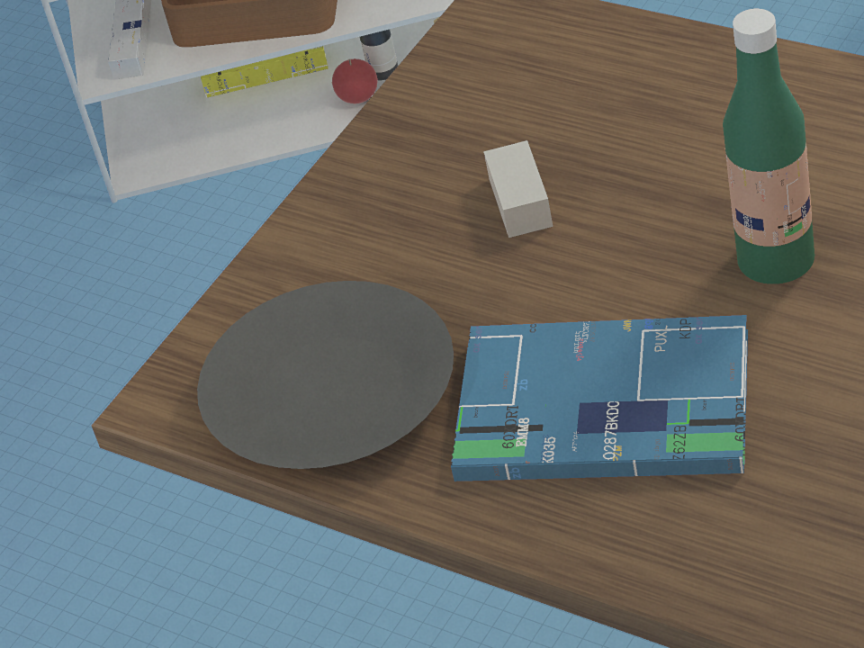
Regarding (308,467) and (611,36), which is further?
(611,36)

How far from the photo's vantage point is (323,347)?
1846 mm

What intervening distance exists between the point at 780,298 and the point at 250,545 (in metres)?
1.228

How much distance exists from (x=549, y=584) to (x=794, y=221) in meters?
0.348

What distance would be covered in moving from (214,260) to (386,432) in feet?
5.127

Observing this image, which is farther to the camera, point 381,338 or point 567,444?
point 381,338

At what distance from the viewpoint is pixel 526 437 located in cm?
172.3

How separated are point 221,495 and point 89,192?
0.673 metres

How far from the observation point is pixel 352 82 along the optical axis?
342.5 centimetres

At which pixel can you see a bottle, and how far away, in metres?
(767, 159), 1.730 metres

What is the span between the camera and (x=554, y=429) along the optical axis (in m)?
1.724

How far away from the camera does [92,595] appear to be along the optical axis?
2.878 m

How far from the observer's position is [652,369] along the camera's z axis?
5.745 feet

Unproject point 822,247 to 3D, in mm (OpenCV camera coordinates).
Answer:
(304, -60, 1838)

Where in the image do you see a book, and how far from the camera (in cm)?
(603, 400), 173.7 cm

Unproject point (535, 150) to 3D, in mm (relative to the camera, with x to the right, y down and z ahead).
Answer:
(87, -146, 1980)

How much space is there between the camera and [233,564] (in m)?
2.875

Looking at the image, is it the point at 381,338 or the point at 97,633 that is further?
the point at 97,633

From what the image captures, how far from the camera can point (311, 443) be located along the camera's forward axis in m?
1.773
